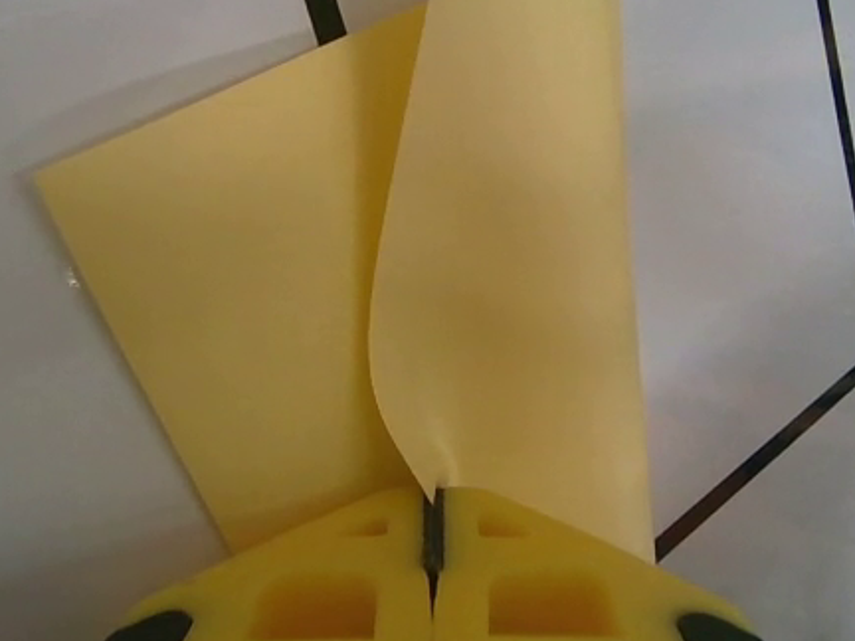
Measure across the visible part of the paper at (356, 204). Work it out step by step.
Actual span ≈ 6.3 cm
Edge pixels: (59, 224), (623, 187)
Span in pixels = √((623 − 59)² + (224 − 187)²) = 565 px
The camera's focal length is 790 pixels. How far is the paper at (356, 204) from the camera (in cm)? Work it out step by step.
Depth = focal length × actual span / span in pixels = 790 × 6.3 / 565 = 8.8 cm
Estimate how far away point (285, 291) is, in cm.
8.5
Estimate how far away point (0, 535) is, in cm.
7.1
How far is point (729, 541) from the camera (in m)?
0.13
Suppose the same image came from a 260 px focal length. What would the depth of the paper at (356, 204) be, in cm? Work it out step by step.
Depth = focal length × actual span / span in pixels = 260 × 6.3 / 565 = 2.9 cm
